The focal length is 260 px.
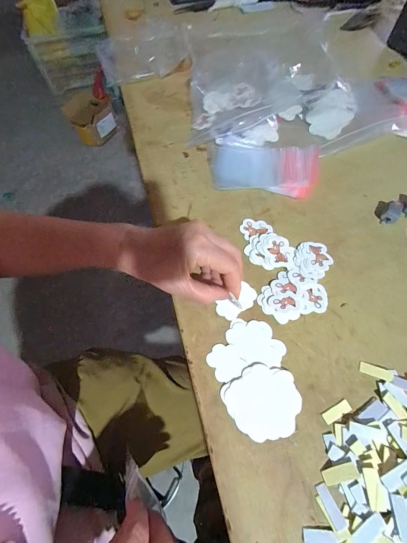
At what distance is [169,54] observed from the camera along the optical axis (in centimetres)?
51.8

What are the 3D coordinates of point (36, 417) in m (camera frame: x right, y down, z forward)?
(-0.172, 0.150, 0.262)

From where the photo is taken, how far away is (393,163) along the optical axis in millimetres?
386

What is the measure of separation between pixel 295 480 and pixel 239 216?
11.44 inches

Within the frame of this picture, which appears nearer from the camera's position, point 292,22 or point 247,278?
point 247,278

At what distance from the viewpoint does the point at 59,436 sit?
0.276 metres

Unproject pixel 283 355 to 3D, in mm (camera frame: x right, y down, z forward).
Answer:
(83, 87, 265)

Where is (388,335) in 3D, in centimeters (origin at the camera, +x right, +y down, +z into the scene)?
(19.4, 6.7, 26.8)

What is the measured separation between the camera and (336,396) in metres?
0.246

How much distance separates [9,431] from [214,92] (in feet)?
1.838

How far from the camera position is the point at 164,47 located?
523 mm

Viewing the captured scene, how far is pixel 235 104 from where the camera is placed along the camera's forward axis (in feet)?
1.497

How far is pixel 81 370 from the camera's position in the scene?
1.238 ft

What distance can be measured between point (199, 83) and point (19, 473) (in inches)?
23.54

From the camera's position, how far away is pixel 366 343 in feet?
0.872

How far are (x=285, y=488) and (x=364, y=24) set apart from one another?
89.5 centimetres

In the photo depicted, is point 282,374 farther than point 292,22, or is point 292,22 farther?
point 292,22

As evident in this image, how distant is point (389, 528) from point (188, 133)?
1.728ft

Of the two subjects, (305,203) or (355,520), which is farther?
(305,203)

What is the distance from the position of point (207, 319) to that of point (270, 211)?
0.176 metres

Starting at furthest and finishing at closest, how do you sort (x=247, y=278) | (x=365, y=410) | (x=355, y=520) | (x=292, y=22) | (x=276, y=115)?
(x=292, y=22), (x=276, y=115), (x=247, y=278), (x=365, y=410), (x=355, y=520)

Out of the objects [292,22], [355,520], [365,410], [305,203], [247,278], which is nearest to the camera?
[355,520]

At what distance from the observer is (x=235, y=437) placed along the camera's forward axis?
23.4 centimetres
